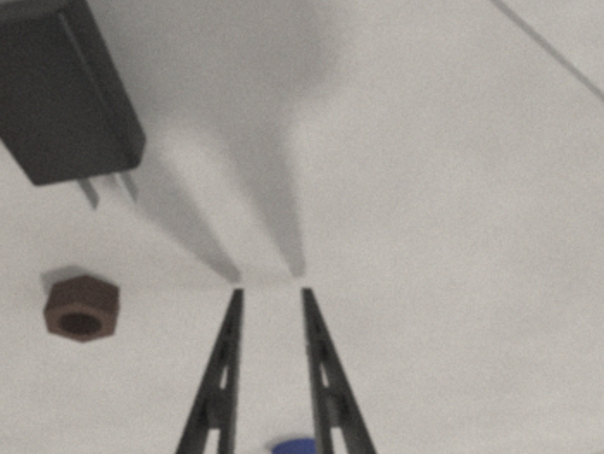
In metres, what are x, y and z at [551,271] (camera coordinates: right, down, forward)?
(0.113, 0.019, 0.204)

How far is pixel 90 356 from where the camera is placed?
20.7 cm

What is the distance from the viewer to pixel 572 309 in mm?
232

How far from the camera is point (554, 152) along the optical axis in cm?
15.0

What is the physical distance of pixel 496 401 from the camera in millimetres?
313

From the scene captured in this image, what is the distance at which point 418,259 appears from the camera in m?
0.184

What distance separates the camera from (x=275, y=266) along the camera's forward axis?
0.575 ft

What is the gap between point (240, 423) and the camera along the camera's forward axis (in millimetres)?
290

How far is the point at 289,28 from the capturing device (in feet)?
0.346
